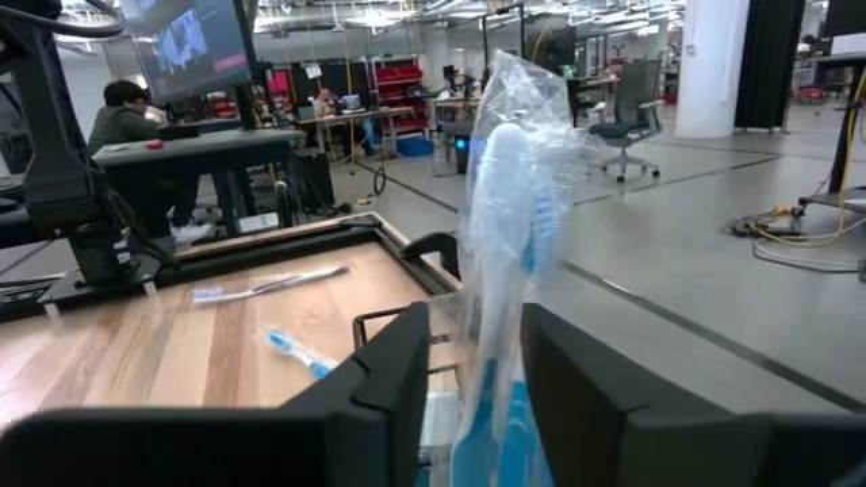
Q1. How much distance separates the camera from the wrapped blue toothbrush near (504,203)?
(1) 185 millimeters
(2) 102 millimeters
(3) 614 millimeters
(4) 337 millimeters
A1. 2

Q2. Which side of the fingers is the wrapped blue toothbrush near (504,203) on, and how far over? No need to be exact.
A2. 6 millimeters right

